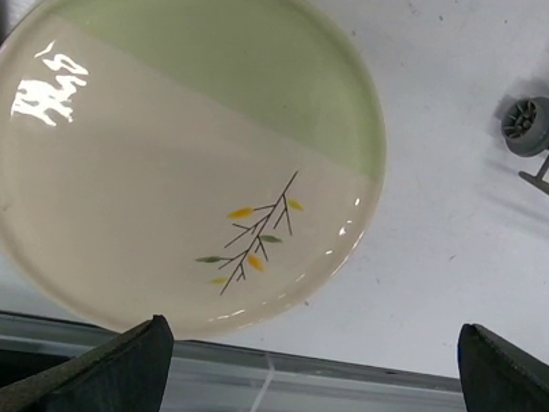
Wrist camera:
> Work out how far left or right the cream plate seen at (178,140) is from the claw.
7.5 cm to the left
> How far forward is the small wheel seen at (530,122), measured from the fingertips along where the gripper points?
18.0 cm
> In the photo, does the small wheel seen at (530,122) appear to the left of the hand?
nope
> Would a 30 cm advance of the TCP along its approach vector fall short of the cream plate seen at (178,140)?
nope
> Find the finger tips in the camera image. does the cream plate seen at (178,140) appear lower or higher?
higher
